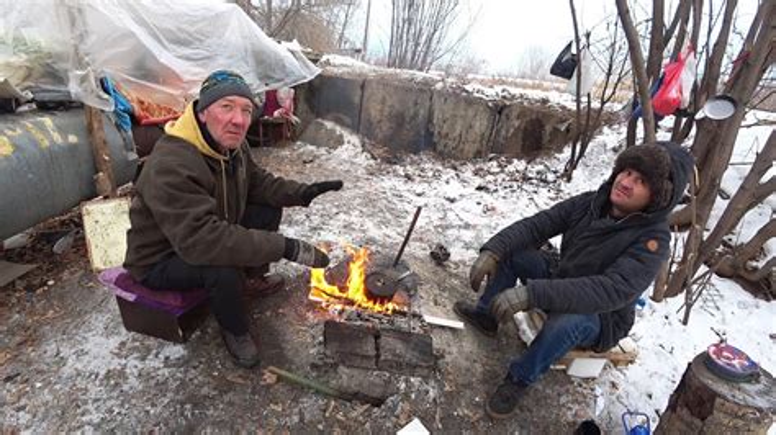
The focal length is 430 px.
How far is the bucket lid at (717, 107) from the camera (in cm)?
303.3
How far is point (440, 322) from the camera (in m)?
3.309
